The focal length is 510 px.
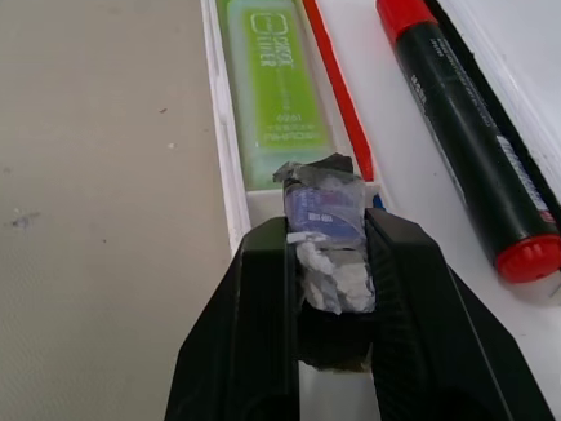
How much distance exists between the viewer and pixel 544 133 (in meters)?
0.148

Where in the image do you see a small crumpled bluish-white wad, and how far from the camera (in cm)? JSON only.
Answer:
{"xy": [324, 218], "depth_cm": 8.8}

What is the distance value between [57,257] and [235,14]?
95 mm

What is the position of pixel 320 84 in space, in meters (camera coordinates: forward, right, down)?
(0.161, 0.013, -0.040)

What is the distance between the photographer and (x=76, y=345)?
0.123m

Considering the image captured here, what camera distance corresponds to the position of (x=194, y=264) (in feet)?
0.453

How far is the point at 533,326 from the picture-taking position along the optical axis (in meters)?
0.131

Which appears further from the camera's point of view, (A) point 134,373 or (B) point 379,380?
(A) point 134,373

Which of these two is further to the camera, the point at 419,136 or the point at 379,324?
the point at 419,136

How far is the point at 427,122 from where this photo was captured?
0.167 m

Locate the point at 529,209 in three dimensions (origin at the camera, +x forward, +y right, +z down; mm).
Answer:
(131, 65, 0)

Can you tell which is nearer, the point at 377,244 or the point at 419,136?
the point at 377,244

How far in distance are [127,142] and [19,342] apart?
0.216 feet

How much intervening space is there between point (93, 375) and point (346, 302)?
71mm

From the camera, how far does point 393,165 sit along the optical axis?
15.7 cm

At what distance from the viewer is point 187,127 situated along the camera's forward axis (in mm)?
165

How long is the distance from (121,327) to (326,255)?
0.067 metres

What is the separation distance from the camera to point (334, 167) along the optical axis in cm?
9.8
